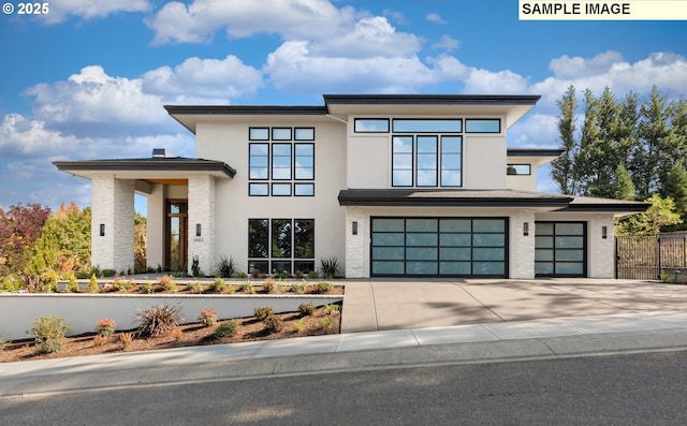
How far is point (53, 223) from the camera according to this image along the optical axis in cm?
2647

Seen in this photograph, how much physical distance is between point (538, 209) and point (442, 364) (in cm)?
1193

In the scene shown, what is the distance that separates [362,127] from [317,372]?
12.6 m

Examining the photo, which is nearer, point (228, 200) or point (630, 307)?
point (630, 307)

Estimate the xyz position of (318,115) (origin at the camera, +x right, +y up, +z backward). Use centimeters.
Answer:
(-105, 408, -1909)

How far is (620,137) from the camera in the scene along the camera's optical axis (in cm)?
3725

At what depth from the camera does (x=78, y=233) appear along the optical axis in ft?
90.3

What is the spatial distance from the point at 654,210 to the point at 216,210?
93.0 feet

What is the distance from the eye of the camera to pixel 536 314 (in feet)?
36.3

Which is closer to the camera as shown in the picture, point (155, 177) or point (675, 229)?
point (155, 177)

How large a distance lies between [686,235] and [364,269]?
1626cm

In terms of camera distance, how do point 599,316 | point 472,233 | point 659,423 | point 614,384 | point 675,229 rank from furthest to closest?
point 675,229 > point 472,233 > point 599,316 > point 614,384 > point 659,423

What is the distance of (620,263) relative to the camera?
22.0 m

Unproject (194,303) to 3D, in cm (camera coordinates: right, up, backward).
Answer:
(-432, -262, -1328)

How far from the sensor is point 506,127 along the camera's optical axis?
1852 centimetres

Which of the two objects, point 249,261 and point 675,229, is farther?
point 675,229

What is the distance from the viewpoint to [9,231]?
3027cm

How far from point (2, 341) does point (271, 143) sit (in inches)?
456

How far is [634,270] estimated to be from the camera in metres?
21.2

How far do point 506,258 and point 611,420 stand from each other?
43.3 feet

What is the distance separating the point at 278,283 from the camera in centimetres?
1498

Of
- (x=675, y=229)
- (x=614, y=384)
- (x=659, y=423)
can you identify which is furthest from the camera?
(x=675, y=229)

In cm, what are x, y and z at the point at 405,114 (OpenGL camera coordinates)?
(249, 399, -1844)
